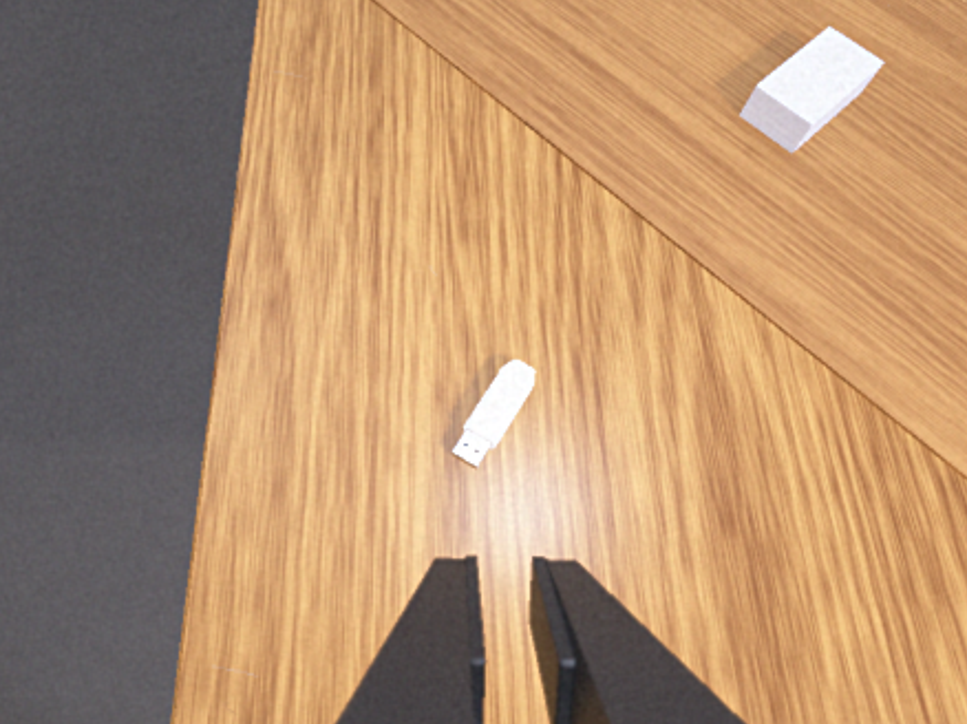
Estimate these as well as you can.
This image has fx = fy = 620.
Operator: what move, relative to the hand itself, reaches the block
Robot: 18.1 centimetres to the right / 14.3 centimetres up / 27.4 centimetres forward
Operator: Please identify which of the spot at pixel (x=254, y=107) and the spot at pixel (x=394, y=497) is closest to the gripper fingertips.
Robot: the spot at pixel (x=394, y=497)
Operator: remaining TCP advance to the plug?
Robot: approximately 15.4 centimetres
